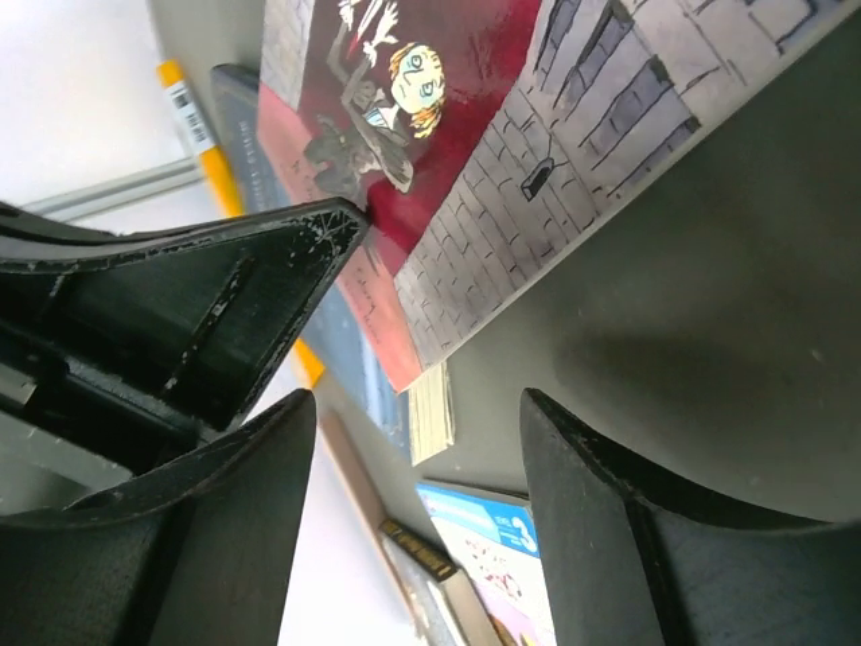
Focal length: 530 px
How far away from the fingertips is the book at (x=486, y=528)? No need to be exact.
About 12 centimeters.
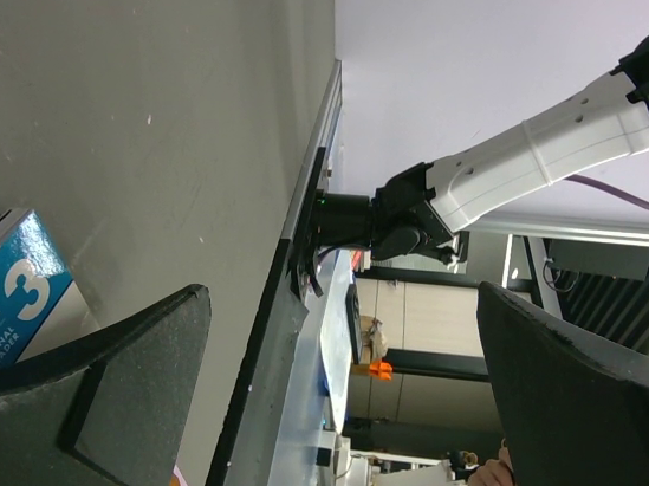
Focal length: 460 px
How far away from the fingertips is the book at (x=20, y=306)? No need to be exact.
About 9 centimeters.
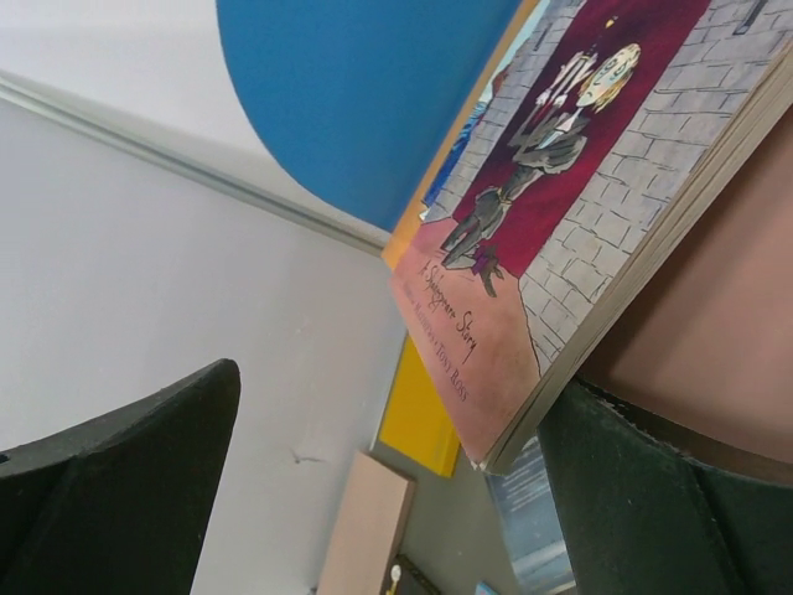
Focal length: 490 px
How far away from the fingertips is the book at (x=524, y=303)? No need to be exact.
About 5 centimeters.
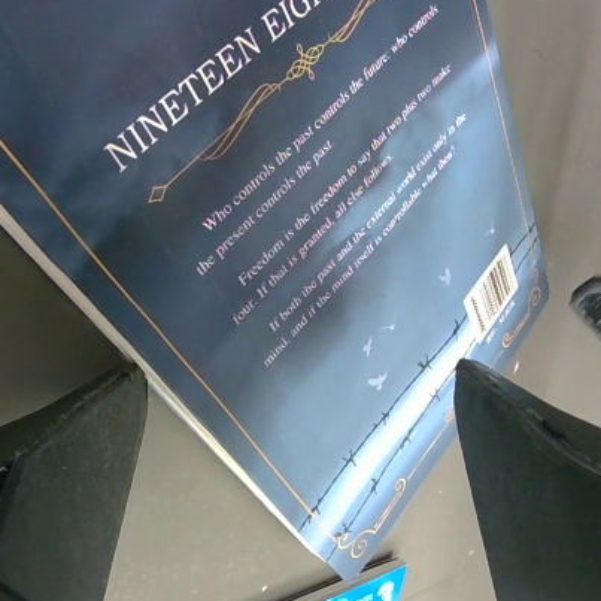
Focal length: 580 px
How far away from the fingertips is the book at (x=248, y=143)? No need to be exact.
About 6 centimeters.
